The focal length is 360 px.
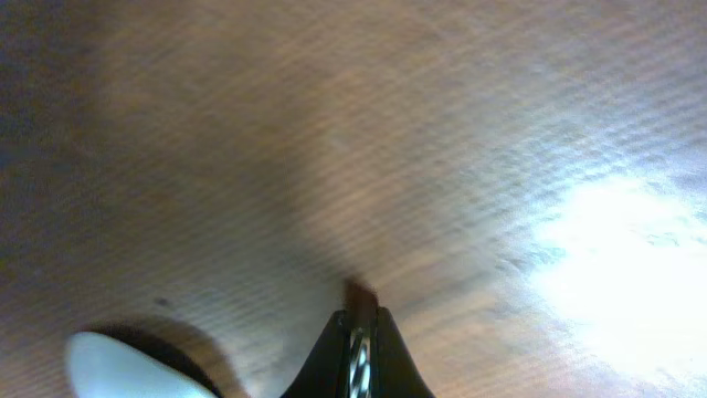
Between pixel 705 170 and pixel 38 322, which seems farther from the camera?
pixel 38 322

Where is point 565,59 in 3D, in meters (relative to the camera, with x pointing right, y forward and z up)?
(0.047, 0.078, 0.030)

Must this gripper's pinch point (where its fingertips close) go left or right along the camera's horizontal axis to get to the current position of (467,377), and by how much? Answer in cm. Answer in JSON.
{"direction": "right", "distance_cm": 3.5}

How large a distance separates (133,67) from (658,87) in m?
0.119

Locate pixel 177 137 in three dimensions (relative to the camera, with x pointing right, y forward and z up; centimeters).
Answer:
(-4.2, 8.7, 1.5)

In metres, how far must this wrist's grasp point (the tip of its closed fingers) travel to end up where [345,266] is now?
0.017

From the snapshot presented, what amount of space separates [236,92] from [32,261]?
7.7cm

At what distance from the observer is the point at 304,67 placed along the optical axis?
0.265 ft

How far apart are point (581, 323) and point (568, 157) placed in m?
0.047

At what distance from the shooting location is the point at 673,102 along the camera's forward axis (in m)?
0.079

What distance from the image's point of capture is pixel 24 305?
104 millimetres

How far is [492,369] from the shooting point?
10.3 centimetres

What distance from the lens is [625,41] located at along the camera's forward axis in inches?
3.00

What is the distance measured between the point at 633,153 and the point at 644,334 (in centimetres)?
5.2

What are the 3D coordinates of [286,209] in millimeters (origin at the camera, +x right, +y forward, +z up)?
(-16, 91, -3)

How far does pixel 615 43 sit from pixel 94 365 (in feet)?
0.521

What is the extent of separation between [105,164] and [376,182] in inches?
2.69

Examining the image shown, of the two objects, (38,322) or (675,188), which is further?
(38,322)

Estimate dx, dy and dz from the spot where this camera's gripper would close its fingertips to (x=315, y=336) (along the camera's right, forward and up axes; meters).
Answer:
(-0.010, 0.007, -0.005)

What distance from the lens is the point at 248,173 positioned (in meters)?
0.089

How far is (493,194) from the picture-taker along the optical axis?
0.088 m

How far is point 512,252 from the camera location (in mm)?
92

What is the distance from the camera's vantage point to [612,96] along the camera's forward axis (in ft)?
0.262
